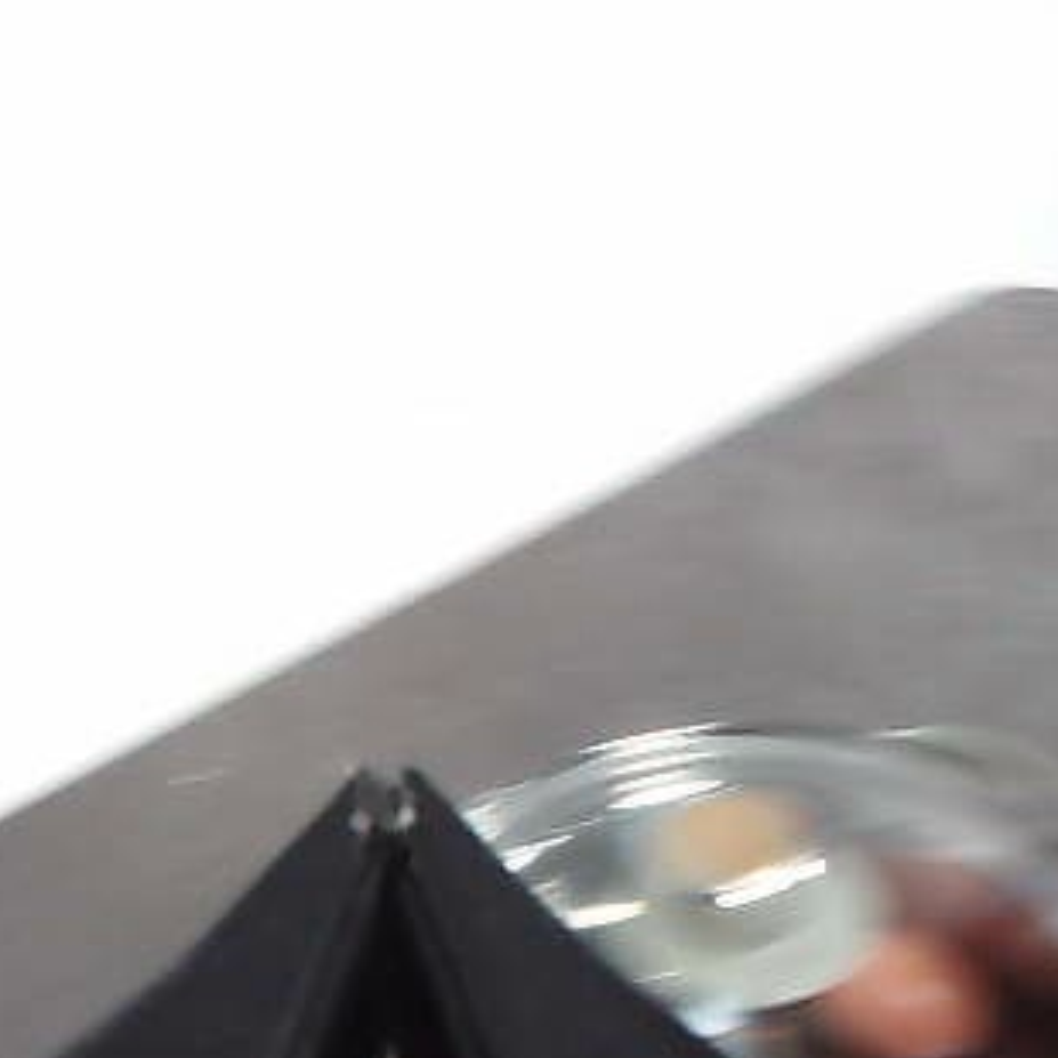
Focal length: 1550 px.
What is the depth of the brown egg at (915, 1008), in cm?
54.3
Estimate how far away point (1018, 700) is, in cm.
73.6
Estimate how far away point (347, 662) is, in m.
0.868
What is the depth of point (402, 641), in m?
0.873
